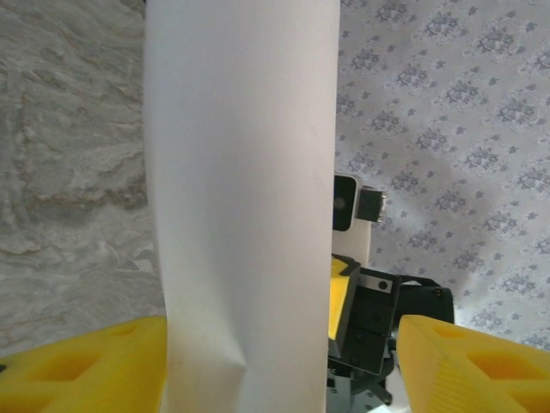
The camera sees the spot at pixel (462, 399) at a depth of 0.061 meters.
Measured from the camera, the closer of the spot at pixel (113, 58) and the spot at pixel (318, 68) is the spot at pixel (318, 68).
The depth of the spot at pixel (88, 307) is 0.402 meters.
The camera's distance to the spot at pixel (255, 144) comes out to 0.081 meters.
